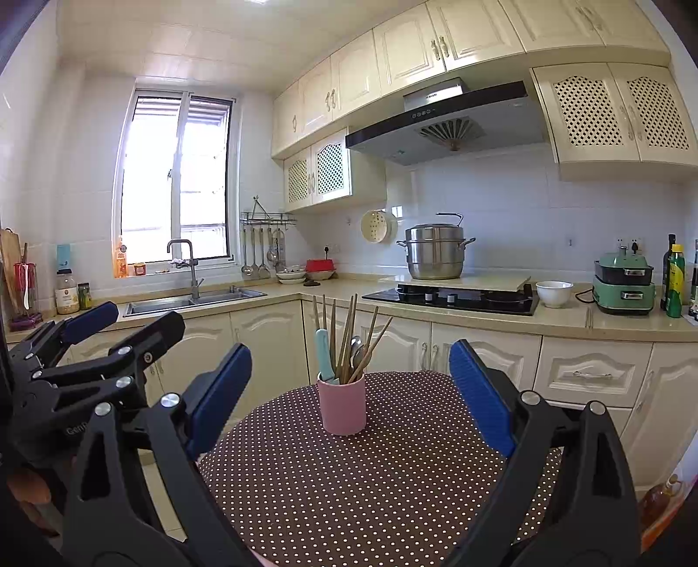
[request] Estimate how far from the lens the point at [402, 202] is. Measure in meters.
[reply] 1.642 meters.
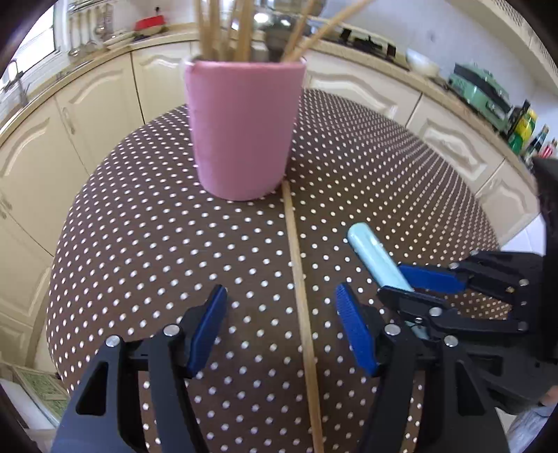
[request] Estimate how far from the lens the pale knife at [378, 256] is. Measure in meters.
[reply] 0.153 meters.
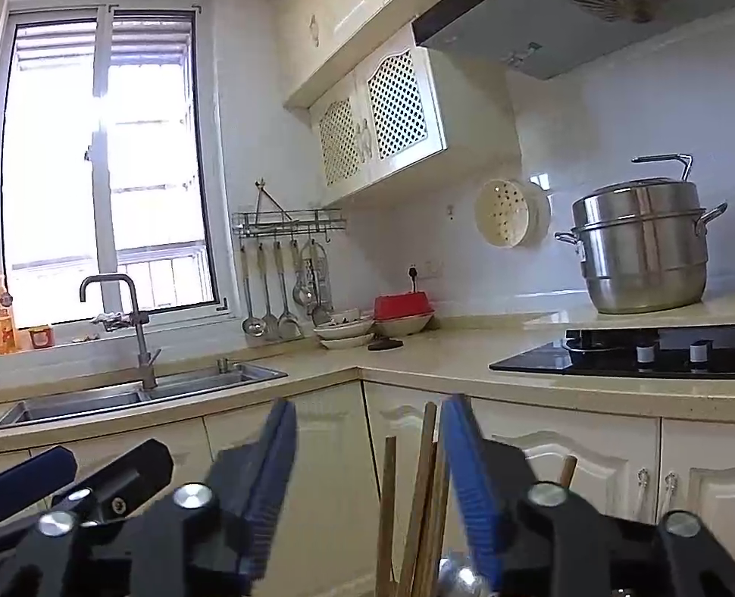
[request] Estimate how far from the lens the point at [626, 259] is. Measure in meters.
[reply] 0.778 meters.
